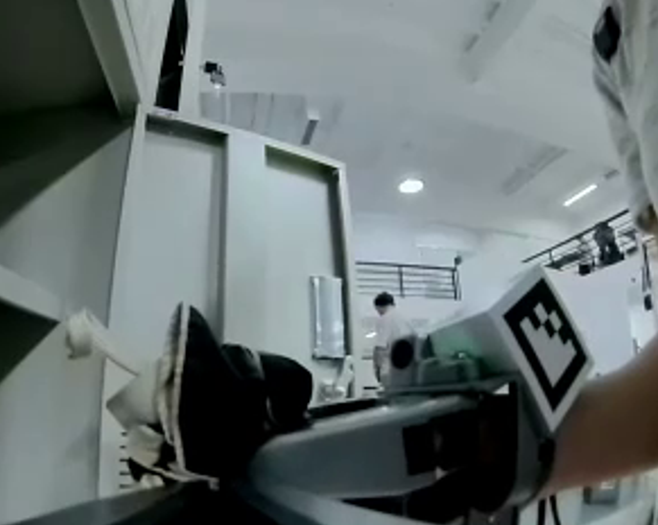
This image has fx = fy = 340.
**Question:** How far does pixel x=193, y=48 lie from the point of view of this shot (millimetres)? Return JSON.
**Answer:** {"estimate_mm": 421}

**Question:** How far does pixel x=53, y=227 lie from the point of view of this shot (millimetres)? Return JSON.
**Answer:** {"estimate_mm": 245}

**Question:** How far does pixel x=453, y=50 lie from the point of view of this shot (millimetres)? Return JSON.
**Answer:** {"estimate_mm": 1813}

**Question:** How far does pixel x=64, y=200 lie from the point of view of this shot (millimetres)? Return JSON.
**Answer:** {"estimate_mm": 257}

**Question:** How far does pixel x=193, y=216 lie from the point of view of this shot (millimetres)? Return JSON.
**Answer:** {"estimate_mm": 304}

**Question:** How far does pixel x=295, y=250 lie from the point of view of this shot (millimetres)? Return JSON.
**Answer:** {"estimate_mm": 369}

